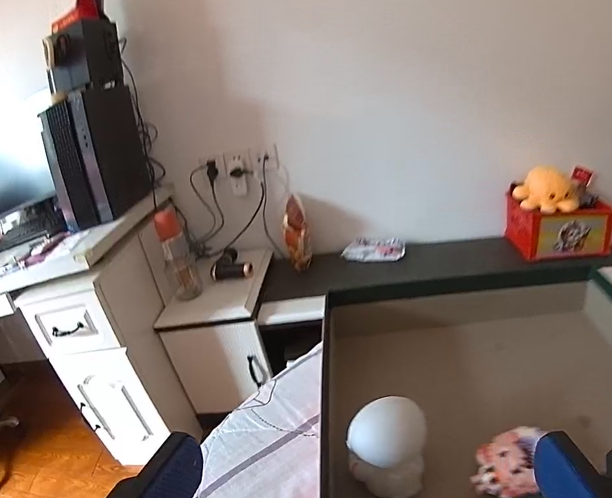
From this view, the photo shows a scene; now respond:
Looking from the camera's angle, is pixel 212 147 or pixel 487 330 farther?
pixel 212 147

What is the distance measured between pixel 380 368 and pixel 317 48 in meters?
1.058

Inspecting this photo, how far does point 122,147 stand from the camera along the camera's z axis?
1.069 m

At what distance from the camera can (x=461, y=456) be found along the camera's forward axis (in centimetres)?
23.6

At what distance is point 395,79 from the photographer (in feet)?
3.724

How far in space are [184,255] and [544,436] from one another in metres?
1.100

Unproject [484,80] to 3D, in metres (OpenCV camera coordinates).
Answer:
(0.530, -0.553, 1.105)

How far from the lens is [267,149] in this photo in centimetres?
125.3

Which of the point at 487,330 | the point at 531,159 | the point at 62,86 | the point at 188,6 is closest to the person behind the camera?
the point at 487,330

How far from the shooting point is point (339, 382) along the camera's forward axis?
1.090 feet

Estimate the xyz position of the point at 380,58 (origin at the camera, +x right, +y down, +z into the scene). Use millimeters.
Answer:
(202, -586, 1115)

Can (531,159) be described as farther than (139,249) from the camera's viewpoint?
Yes

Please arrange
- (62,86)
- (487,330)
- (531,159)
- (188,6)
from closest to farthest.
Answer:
(487,330), (62,86), (188,6), (531,159)

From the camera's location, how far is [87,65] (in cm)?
90.5

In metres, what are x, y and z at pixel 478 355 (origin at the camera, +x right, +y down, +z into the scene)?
(0.154, 0.093, 0.331)

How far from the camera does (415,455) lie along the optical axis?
0.695 ft

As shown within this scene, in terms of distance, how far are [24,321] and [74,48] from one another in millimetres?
1339

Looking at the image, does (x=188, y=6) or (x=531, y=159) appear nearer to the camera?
(x=188, y=6)

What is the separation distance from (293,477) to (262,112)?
1.126 meters

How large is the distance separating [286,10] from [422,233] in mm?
857

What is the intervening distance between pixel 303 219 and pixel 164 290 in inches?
18.77

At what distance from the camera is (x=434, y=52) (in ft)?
3.575

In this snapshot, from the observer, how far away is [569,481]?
2.66 inches
